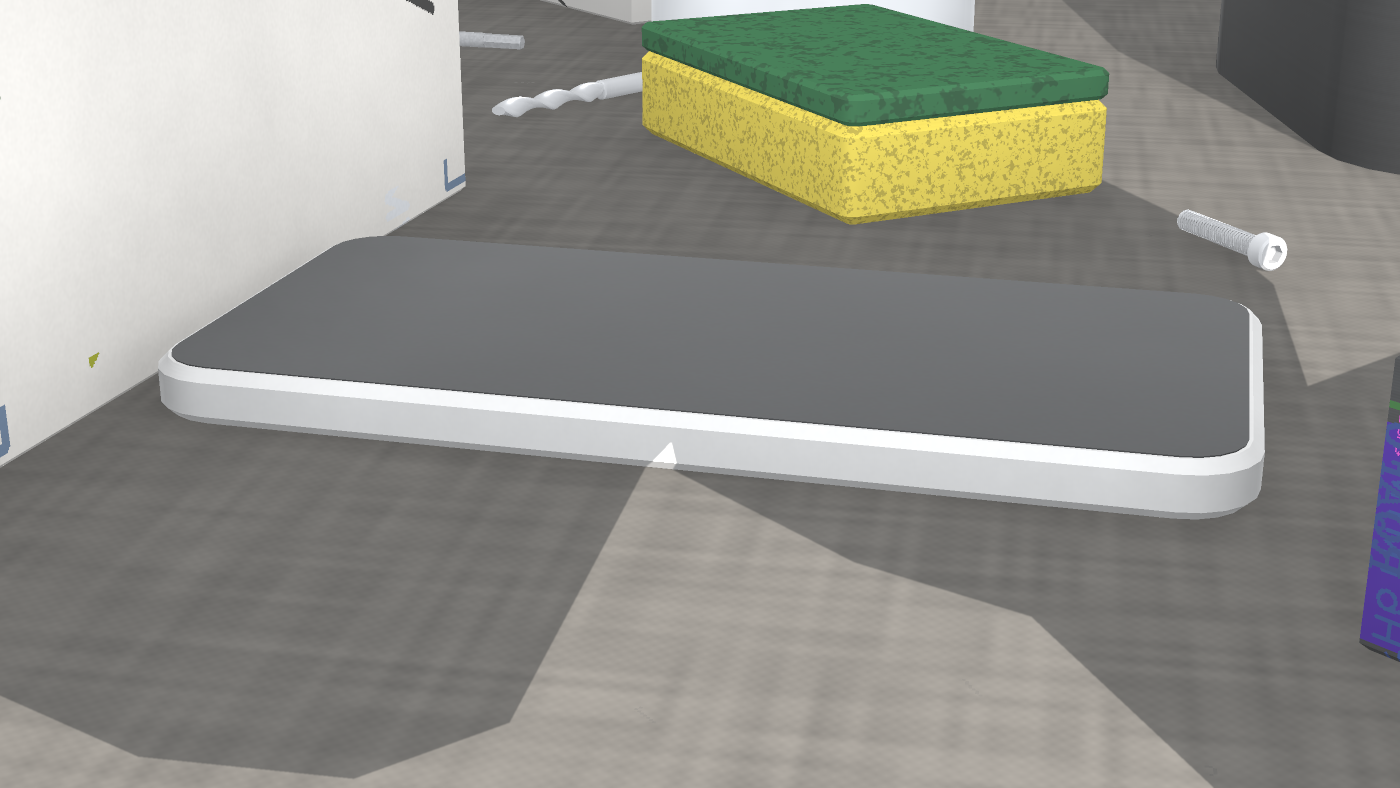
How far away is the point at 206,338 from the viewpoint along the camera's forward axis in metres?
0.285

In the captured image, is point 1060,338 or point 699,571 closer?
point 699,571

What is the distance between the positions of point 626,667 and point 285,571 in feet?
0.154

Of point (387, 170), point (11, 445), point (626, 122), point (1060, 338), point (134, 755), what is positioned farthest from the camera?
point (626, 122)

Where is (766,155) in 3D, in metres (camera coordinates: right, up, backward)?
(0.013, 0.048, -0.396)

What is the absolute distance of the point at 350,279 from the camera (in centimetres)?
31.3

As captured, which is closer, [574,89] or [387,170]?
[387,170]

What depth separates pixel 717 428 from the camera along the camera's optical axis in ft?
0.836

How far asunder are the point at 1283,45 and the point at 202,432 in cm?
29.0

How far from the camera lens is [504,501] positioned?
0.820ft

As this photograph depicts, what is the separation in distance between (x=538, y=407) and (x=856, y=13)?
0.719 feet

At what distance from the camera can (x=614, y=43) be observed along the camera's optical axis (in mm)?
559

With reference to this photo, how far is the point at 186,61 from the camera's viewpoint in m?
0.293

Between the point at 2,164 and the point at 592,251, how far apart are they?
0.340ft

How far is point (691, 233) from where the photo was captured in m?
0.369

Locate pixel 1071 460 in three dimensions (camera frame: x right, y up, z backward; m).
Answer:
(0.046, -0.008, -0.244)

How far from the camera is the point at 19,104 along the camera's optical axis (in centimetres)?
25.5
